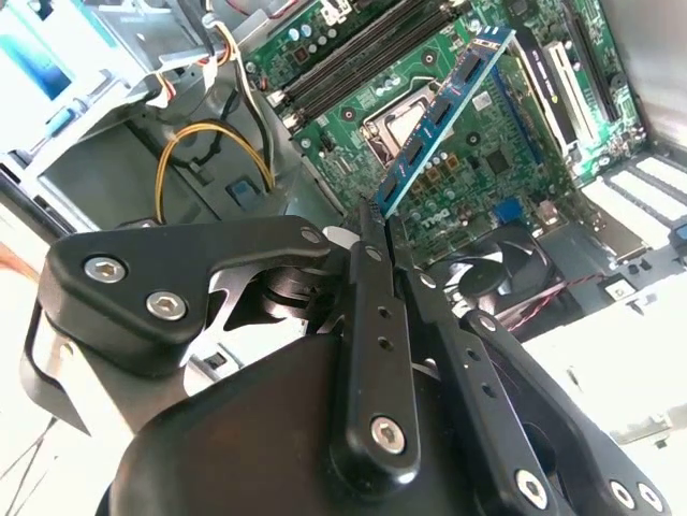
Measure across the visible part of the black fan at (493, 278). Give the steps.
Actual size ≈ 6.4 cm
Edge pixels: (463, 297), (543, 249)
Size in pixels = sqrt((543 - 463)^2 + (297 - 249)^2) = 93 px
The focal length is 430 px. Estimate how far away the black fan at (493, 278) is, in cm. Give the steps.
Distance from the camera = focal length * actual size / size in pixels = 430 * 6.4 / 93 = 29.6 cm
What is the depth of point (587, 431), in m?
0.09
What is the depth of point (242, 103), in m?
0.35
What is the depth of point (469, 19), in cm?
31.0
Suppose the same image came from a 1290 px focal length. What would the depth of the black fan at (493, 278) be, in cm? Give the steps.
Distance from the camera = focal length * actual size / size in pixels = 1290 * 6.4 / 93 = 88.8 cm
